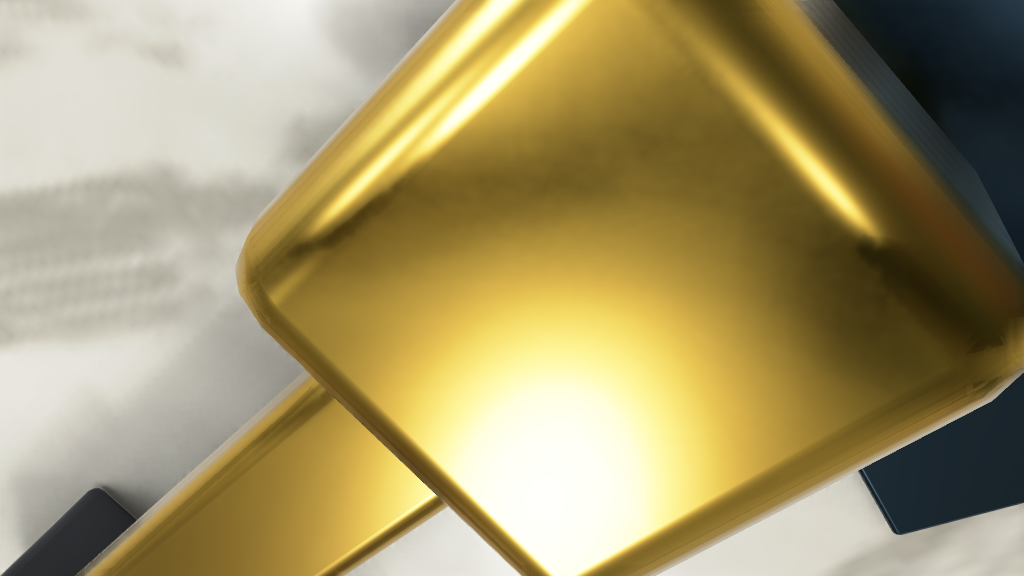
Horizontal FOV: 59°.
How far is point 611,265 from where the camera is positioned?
101 millimetres

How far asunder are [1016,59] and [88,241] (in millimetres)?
185

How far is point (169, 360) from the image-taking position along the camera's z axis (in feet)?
0.703

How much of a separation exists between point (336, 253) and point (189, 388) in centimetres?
12.3

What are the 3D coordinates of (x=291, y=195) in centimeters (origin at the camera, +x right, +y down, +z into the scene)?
(-2.8, -1.2, 11.4)

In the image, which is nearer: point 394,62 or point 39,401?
point 394,62

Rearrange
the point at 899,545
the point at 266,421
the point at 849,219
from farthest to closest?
1. the point at 899,545
2. the point at 266,421
3. the point at 849,219

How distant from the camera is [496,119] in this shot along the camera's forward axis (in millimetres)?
97

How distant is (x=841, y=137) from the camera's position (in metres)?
0.091

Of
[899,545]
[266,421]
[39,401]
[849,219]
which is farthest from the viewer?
[39,401]

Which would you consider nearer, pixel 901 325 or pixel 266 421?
pixel 901 325

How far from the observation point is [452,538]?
0.216m

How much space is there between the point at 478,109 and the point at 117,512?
190 mm

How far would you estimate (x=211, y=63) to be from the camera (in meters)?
0.176

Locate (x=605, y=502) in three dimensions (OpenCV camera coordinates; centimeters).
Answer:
(1.2, 2.7, 11.7)

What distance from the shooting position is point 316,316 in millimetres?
115

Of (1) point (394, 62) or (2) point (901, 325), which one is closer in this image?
(2) point (901, 325)

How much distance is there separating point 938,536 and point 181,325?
0.168m

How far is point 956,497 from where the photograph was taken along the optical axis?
0.172 metres

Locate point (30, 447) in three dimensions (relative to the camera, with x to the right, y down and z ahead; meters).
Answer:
(-0.128, 0.042, 0.242)

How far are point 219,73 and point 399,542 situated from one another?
117mm

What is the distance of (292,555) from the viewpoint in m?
0.163

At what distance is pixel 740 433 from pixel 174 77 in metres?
0.132
